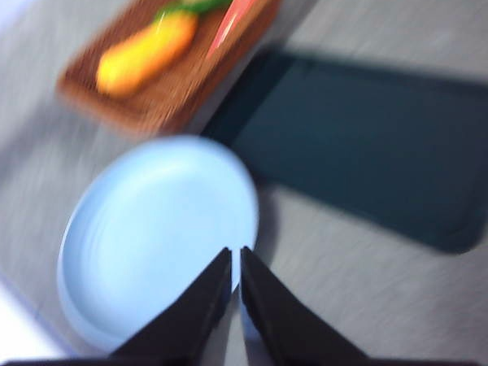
The fingertips will meet the brown wicker basket at pixel <165, 103> after a gripper-frame move of 0.069 m to the left, 0.001 m up and 0.262 m forward.
Straight-line range from the fingertips to the plate at pixel <174, 201>: 0.261 m.
